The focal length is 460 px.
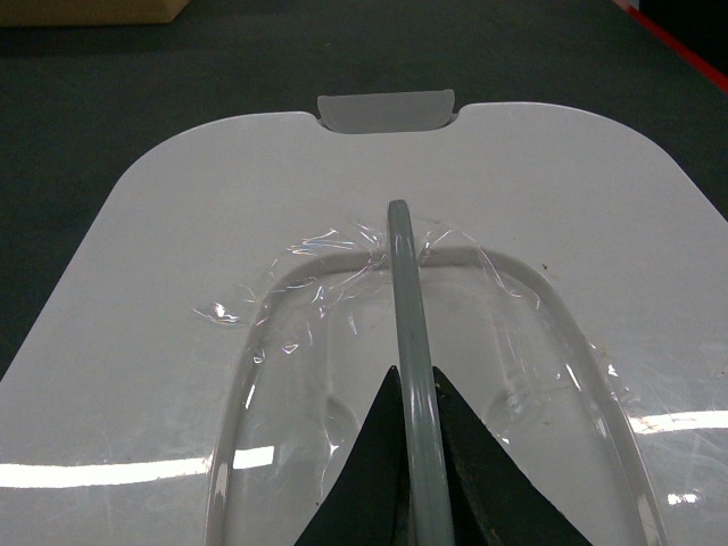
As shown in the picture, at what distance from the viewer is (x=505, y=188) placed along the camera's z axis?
0.578ft

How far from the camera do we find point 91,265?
0.154 meters

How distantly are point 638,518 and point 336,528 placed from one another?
0.252 ft

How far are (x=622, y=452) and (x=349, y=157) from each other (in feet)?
0.465

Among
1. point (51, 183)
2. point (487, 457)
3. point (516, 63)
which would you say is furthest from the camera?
point (516, 63)

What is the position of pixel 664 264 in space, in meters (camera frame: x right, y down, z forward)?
(0.095, -0.006, 0.150)

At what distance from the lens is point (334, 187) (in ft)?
0.582

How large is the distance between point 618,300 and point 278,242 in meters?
0.111

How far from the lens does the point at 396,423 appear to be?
0.076 meters

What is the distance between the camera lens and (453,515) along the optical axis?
0.066 m

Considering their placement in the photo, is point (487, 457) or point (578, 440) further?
point (578, 440)

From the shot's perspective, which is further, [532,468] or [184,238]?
[184,238]

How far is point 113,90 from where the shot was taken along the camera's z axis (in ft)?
2.153

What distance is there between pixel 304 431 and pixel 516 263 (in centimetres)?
8.5

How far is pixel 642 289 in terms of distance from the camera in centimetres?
14.2

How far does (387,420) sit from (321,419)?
4.4 centimetres

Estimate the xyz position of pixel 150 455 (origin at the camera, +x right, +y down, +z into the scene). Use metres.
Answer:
(-0.053, 0.041, 0.109)

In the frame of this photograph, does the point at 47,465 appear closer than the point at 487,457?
No

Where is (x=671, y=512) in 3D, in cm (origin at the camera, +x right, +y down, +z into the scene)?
(6.4, 5.0, 9.9)

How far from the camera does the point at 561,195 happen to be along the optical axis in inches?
6.84

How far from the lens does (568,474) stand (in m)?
0.106

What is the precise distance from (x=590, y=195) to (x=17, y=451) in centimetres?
19.5

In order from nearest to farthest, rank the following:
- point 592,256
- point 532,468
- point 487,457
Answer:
point 487,457, point 532,468, point 592,256
